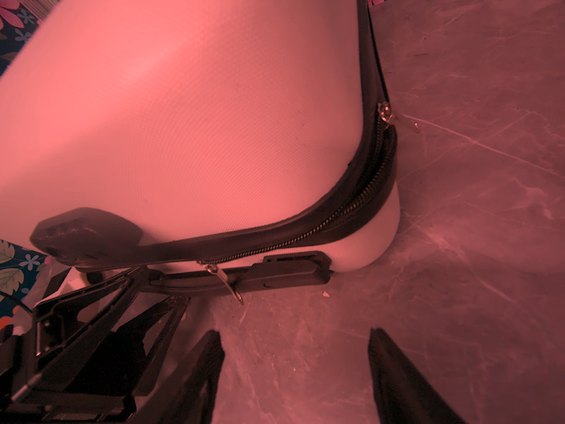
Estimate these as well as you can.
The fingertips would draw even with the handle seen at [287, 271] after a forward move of 0.053 m.
